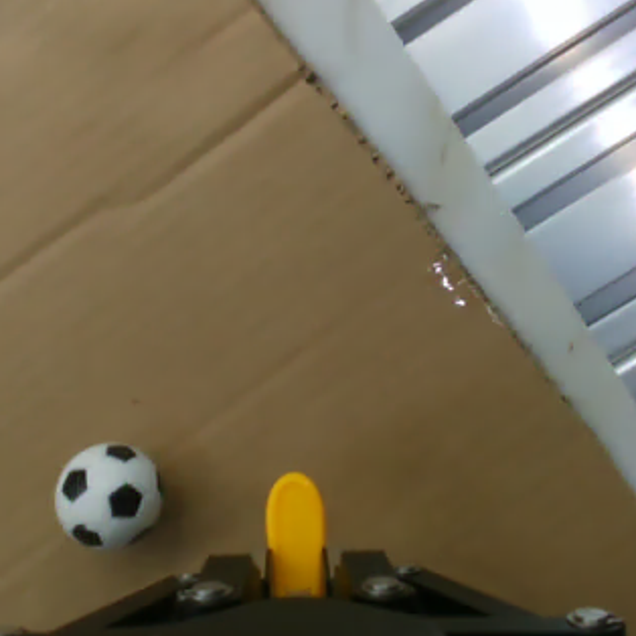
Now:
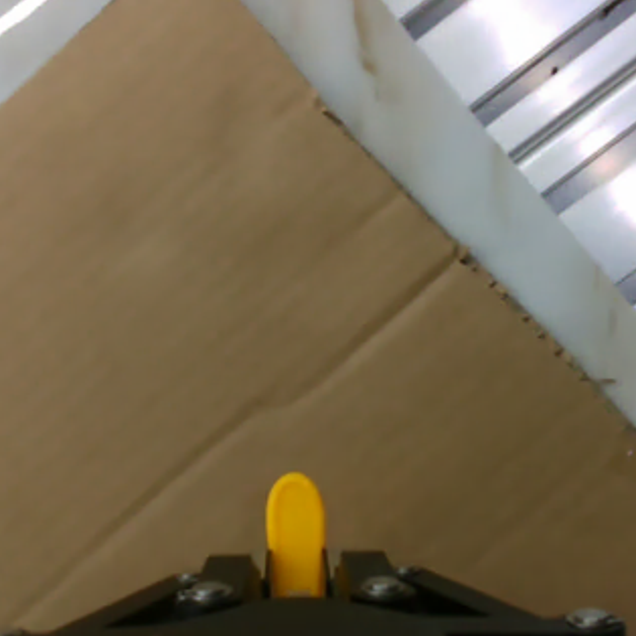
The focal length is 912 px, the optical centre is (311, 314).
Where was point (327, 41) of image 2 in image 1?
out of view
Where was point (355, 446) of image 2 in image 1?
[190, 250]
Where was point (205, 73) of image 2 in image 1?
out of view
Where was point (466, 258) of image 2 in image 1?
[312, 78]
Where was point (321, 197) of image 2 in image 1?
[176, 6]
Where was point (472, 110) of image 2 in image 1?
out of view
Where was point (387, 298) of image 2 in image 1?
[232, 111]
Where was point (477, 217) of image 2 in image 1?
[327, 40]
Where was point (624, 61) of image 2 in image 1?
out of view
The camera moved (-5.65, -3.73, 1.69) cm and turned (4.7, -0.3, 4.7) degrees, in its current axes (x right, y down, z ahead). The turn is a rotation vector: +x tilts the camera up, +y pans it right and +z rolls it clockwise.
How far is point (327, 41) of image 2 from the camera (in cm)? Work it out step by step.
In image 1: out of view, so can't triangulate
Depth ≈ 32.2 cm
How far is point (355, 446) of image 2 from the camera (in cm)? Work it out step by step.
In image 1: (190, 250)
Lens distortion: small
With the camera's turn undone = (190, 250) rotated by (-4.7, 0.3, -4.7) degrees = (193, 335)
Shift in x = 193 - 355 = -162 px
Pixels from centre = 193 - 311 = -118 px
Depth = (focal length * move right - pixels from centre * move ahead) / shift = (912 * (-5.65) - (-118) * 1.69) / (-162) = (-5152.8 - (-199.42)) / (-162) = -4953.38 / (-162) = 30.6 cm
